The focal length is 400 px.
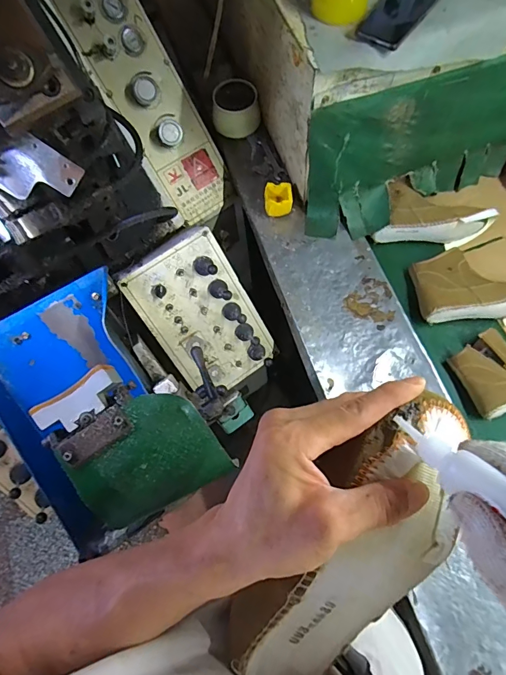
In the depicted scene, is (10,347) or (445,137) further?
(445,137)

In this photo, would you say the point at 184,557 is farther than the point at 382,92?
No

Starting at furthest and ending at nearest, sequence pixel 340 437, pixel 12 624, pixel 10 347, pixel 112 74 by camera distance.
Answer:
pixel 112 74 > pixel 10 347 > pixel 12 624 > pixel 340 437

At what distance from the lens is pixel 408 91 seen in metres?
0.73

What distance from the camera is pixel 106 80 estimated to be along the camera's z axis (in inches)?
35.23

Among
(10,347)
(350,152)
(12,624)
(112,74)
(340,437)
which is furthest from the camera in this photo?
(112,74)

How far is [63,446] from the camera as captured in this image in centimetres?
48.4

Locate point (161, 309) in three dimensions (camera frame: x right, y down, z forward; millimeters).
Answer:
(-193, -59, 837)

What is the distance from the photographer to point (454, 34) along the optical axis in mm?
644

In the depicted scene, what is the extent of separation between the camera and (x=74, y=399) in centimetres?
49.1

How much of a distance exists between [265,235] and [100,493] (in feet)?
2.14

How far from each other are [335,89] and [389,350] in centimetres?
50.0

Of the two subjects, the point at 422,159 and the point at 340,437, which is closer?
the point at 340,437

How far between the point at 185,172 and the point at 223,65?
399 millimetres

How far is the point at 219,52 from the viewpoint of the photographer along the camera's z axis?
114.6cm

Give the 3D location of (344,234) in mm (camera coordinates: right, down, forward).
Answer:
(211, -239, 918)

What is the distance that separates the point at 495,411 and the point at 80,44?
115.3cm

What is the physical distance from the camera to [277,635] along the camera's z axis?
0.927ft

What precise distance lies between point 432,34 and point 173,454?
0.76 metres

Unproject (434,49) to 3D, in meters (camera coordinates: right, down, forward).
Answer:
(0.295, -0.468, 0.645)

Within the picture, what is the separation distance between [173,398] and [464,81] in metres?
0.79

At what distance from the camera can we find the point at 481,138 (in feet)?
2.96

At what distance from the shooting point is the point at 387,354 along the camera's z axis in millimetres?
830
